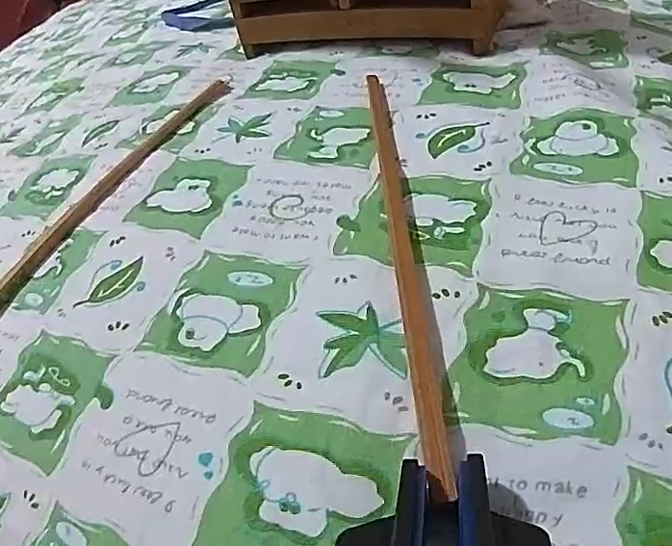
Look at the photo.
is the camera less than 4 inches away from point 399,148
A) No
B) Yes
A

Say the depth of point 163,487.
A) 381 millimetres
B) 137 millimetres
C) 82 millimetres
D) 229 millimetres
B

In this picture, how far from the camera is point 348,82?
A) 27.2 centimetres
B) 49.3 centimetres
A

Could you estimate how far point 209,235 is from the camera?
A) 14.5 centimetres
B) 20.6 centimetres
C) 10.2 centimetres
B

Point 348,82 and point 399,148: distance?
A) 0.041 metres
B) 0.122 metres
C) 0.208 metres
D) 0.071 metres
D

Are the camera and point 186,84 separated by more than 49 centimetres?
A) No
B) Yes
A

